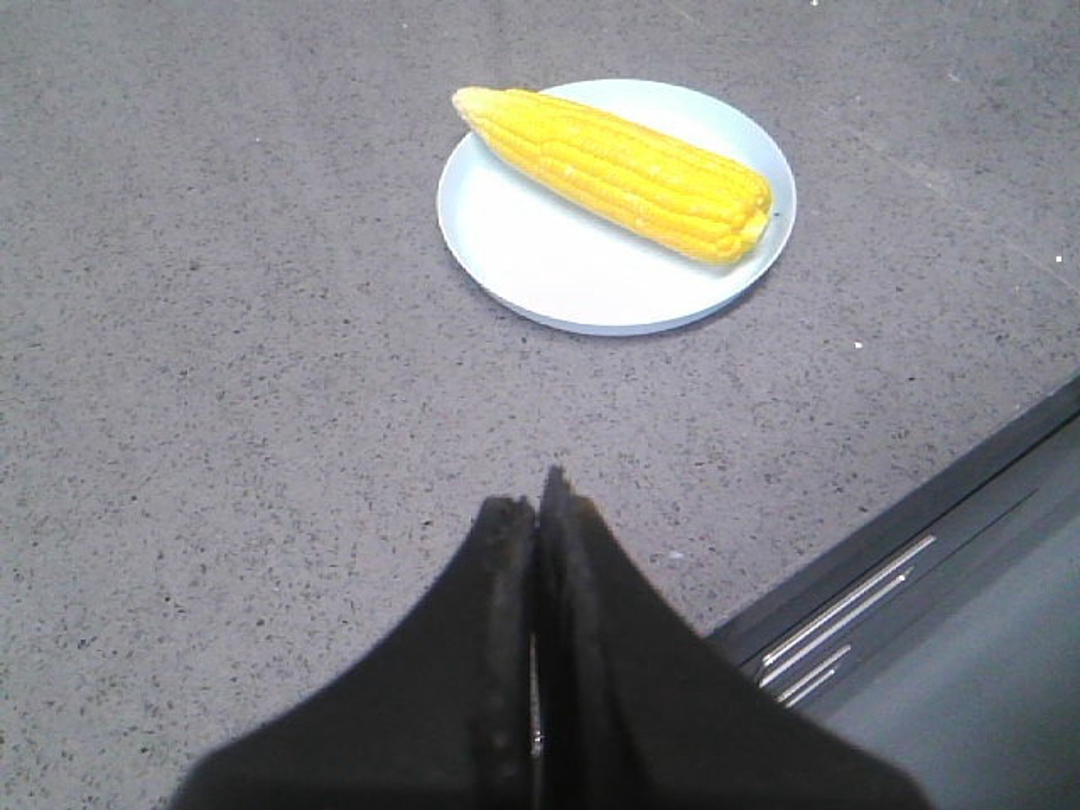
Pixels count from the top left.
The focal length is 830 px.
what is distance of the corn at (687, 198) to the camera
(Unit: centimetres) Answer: About 38.2 centimetres
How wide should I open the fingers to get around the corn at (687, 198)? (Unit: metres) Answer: About 0.046 metres
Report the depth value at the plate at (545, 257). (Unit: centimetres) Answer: About 41.7 centimetres
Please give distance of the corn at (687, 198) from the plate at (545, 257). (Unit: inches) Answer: About 3.0 inches
